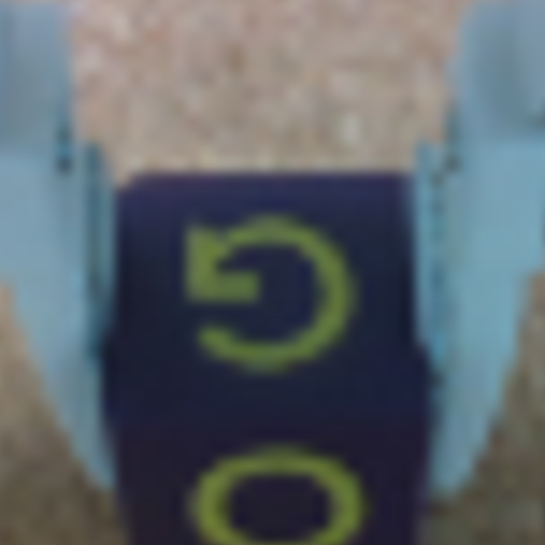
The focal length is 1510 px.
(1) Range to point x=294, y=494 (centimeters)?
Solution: It's about 16.9 centimeters away.
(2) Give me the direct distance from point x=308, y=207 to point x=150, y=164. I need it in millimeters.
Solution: Roughly 70 millimeters.
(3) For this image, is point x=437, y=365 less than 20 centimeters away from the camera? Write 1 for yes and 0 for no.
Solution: 1
